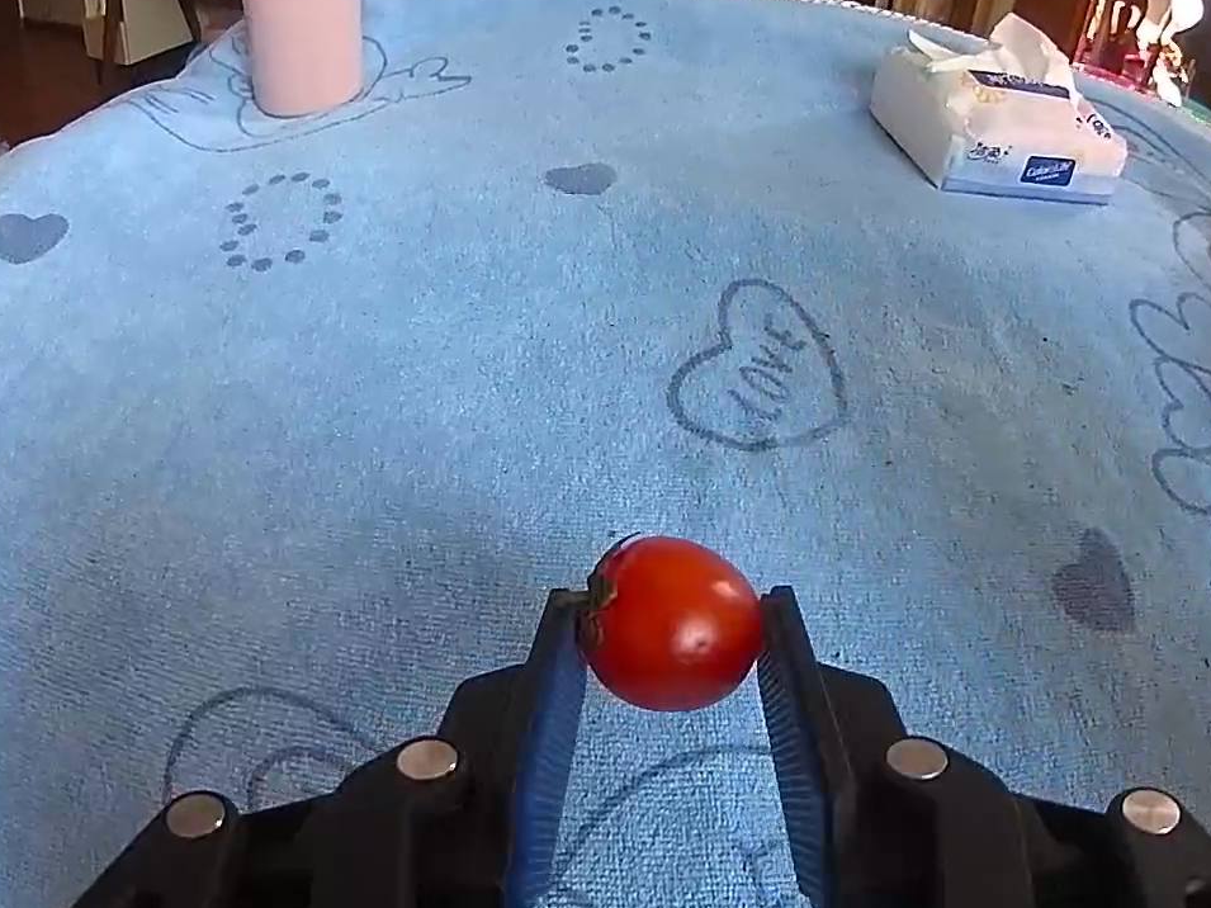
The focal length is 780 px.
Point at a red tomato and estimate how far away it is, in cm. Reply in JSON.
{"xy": [667, 625], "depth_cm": 10.6}
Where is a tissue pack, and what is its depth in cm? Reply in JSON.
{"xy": [984, 127], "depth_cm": 34.4}
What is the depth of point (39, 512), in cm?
15.4
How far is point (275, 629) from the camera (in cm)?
16.3
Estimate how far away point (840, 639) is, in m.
0.185
